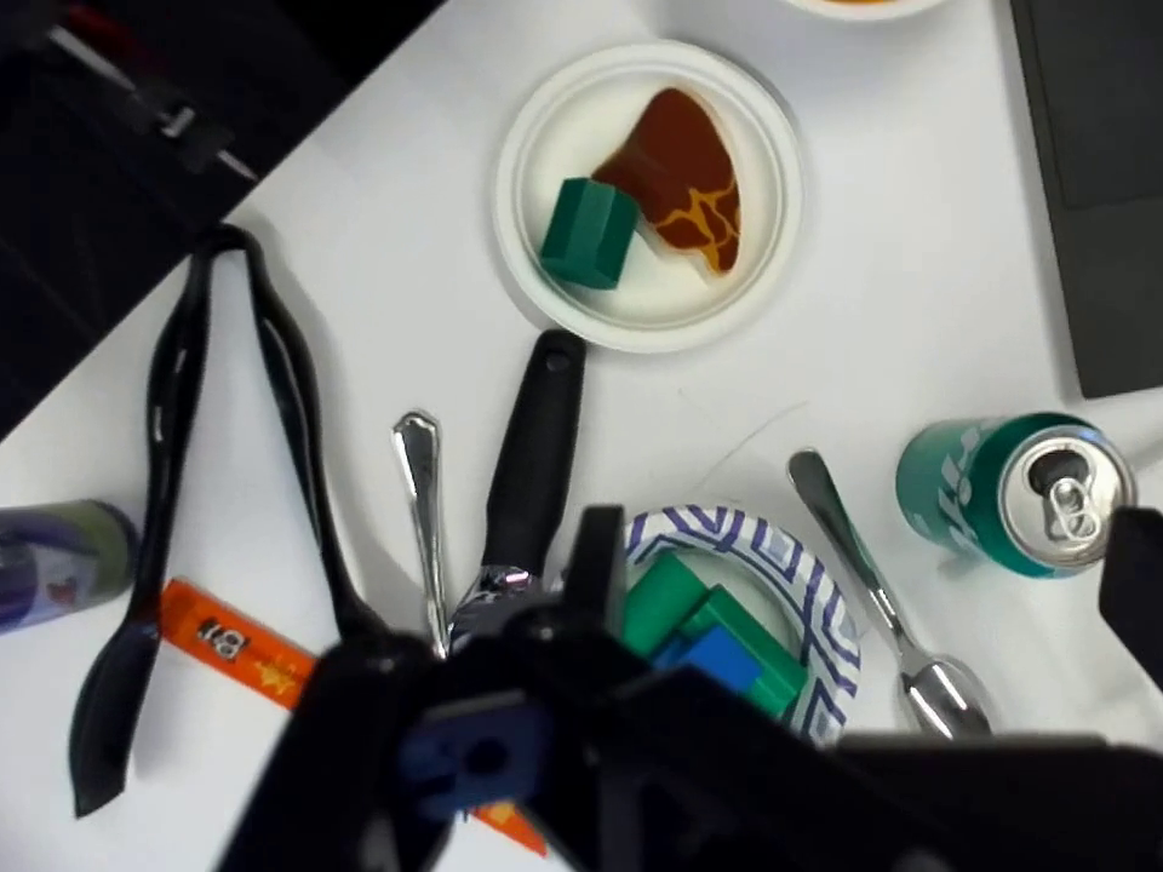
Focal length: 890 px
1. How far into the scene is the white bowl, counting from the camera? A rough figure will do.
Approx. 41 cm.
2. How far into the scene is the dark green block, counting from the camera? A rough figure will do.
Approx. 40 cm.
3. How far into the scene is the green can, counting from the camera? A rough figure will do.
Approx. 34 cm.
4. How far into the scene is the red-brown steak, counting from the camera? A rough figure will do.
Approx. 43 cm.
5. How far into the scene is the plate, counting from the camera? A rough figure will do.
Approx. 44 cm.
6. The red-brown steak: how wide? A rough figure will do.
Approx. 7 cm.
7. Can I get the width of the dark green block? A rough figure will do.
Approx. 4 cm.
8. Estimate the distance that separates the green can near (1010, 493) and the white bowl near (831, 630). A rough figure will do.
Approx. 11 cm.
